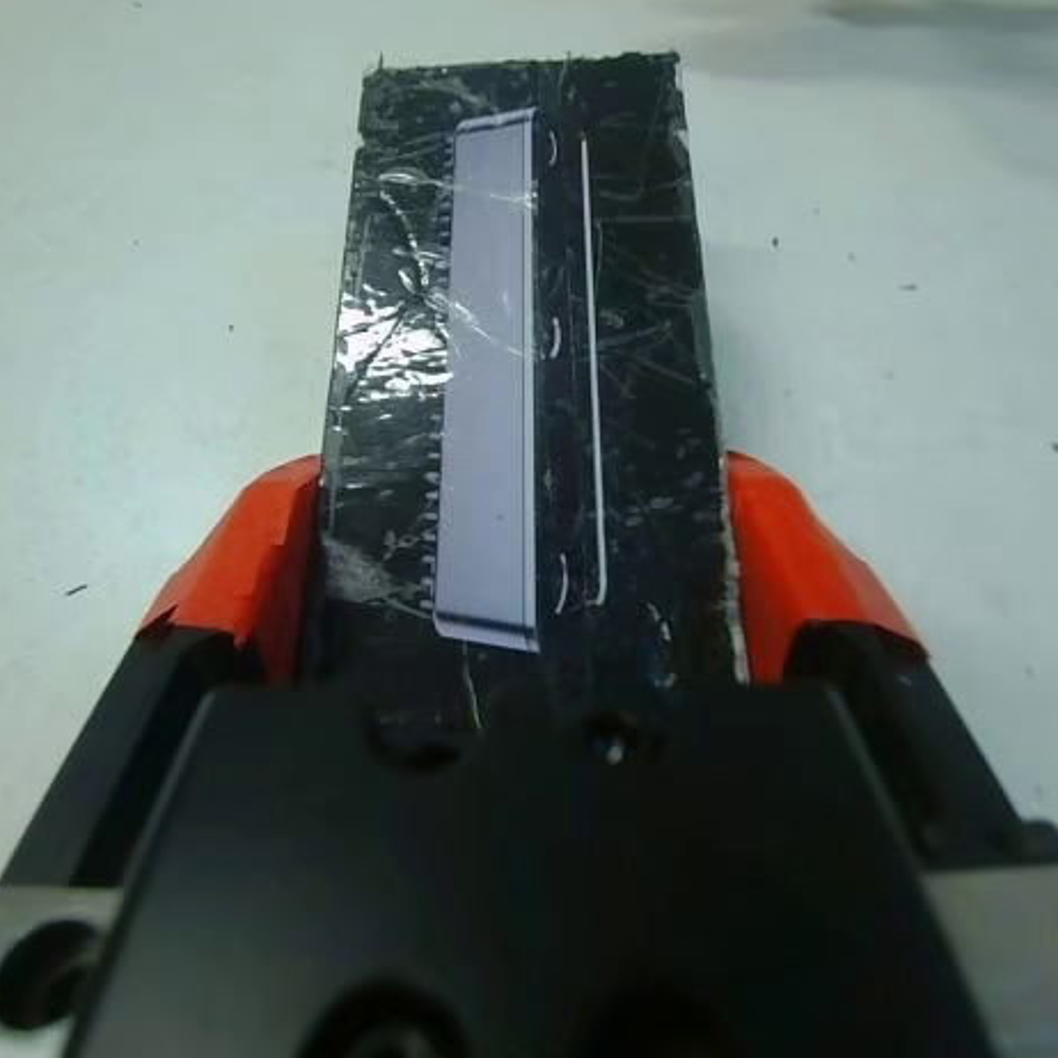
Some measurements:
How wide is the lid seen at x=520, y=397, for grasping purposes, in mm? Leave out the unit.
60
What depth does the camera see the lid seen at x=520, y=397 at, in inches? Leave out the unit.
4.2
